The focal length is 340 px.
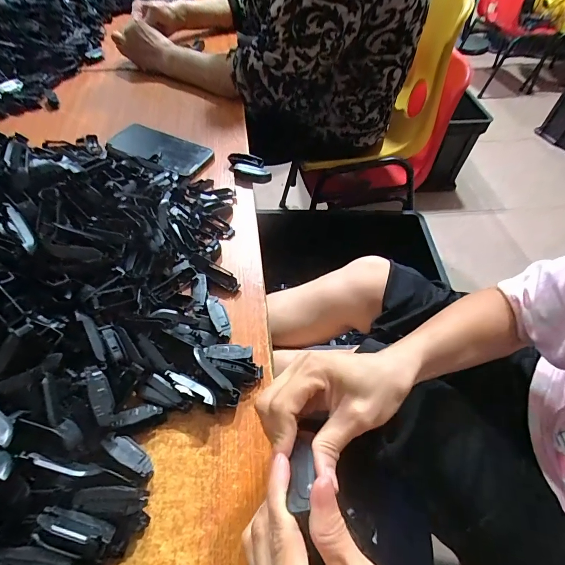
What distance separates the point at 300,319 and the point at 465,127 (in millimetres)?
1120

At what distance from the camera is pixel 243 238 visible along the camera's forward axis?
0.432 meters

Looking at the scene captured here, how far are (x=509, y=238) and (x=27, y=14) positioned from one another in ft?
5.112

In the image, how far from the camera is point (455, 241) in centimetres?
123.9

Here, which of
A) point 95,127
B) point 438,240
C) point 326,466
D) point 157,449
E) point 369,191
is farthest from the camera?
point 438,240

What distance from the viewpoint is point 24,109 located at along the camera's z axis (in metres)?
0.605

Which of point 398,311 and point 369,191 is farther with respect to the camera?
point 369,191

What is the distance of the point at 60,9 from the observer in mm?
780

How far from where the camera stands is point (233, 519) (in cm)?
25.6

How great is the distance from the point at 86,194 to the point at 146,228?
7.2 cm

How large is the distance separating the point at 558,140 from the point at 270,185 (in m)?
1.504

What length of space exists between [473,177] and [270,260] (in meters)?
1.308

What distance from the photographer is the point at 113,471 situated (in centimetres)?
25.7

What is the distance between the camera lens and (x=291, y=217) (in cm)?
89.6

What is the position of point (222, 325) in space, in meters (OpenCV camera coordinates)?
(-0.061, 0.044, 0.339)

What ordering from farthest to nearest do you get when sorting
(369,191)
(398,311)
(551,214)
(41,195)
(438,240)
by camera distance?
1. (551,214)
2. (438,240)
3. (369,191)
4. (398,311)
5. (41,195)

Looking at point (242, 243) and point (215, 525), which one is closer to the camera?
point (215, 525)

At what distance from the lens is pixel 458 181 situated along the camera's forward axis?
164.1 cm

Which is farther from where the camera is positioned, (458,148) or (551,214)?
(551,214)

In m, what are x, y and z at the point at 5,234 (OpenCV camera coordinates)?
(-0.247, -0.043, 0.299)

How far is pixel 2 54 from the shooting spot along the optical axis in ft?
2.082

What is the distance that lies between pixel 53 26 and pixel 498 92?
7.521 feet

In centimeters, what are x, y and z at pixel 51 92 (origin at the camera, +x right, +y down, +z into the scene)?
(-42.5, -34.9, 61.8)
